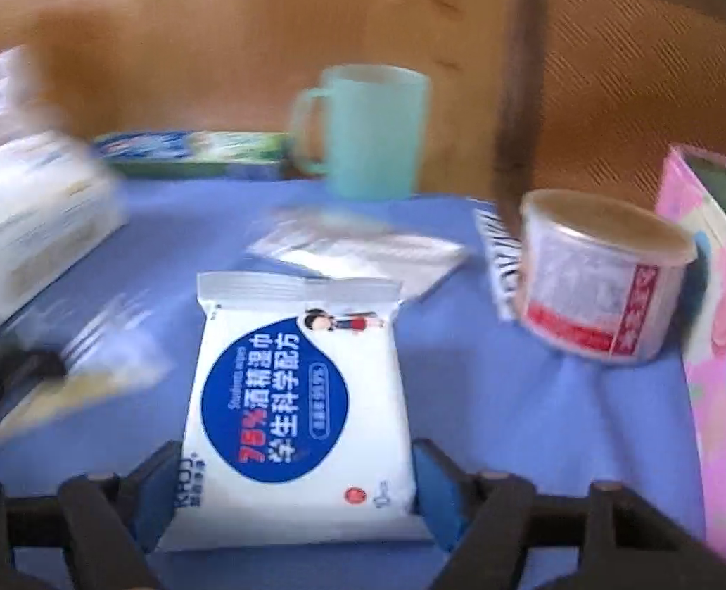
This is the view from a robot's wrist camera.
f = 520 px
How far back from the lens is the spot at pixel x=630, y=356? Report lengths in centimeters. approximately 21.4 centimeters
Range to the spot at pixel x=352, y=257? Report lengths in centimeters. approximately 28.3 centimeters
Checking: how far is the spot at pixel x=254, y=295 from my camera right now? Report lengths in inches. approximately 6.6 inches
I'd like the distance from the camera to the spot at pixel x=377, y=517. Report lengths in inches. approximately 4.7 inches
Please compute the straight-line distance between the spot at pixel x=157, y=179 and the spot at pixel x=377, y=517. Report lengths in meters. approximately 0.400 meters
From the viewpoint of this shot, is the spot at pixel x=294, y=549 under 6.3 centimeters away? nope
